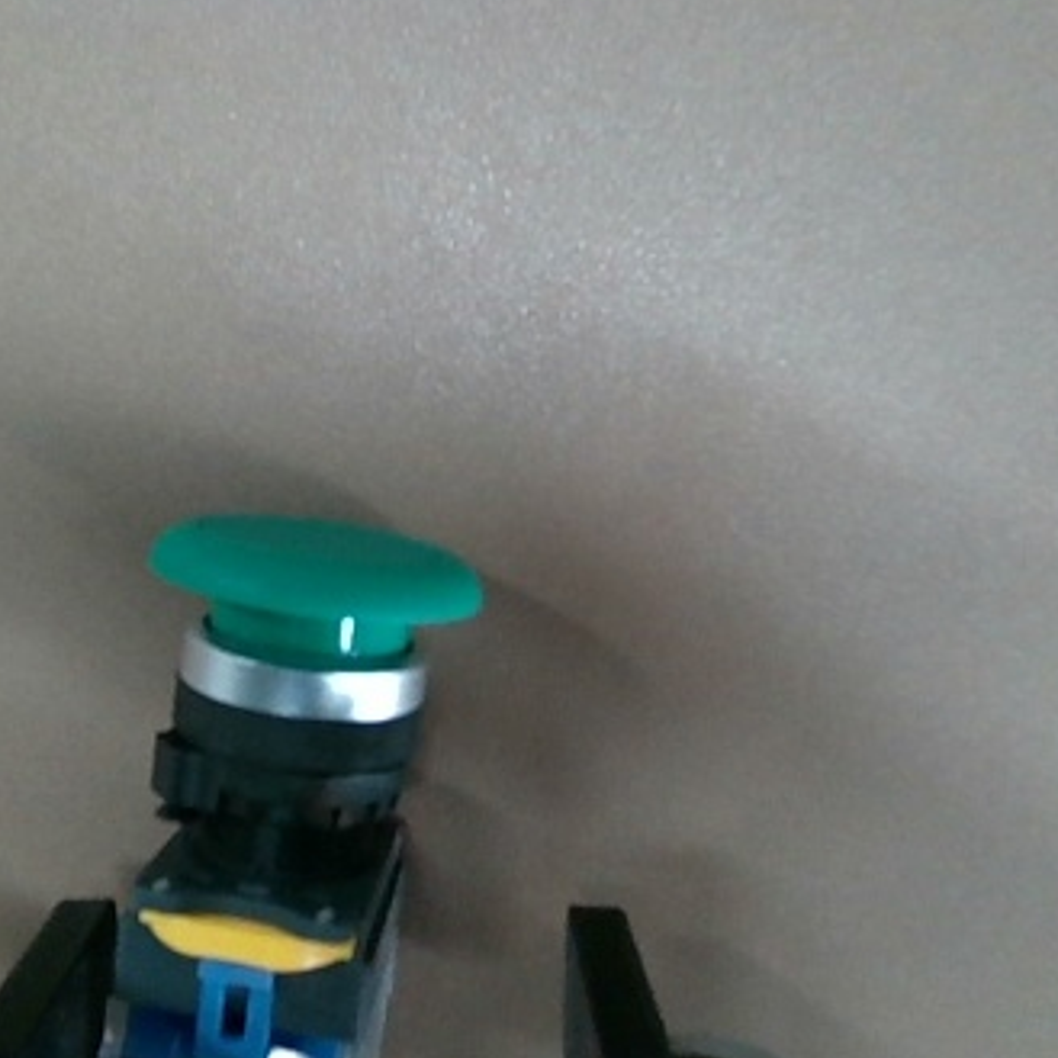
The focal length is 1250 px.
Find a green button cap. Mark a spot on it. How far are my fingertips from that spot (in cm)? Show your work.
Where the fingertips would meet: at (350, 972), depth ≈ 16.4 cm
Green button cap: at (307, 593), depth ≈ 13.8 cm
Forward = object depth - fingertip depth = 13.8 - 16.4 = -2.6 cm
Right of the fingertips ≈ -0.3 cm
Down from the fingertips ≈ -5.2 cm
Total distance = √(forward² + right² + down²) = √((-2.6)² + (-0.3)² + (-5.2)²) = 5.8 cm
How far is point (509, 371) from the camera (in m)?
0.162
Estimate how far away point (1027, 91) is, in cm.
15.3
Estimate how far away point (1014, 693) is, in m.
0.161
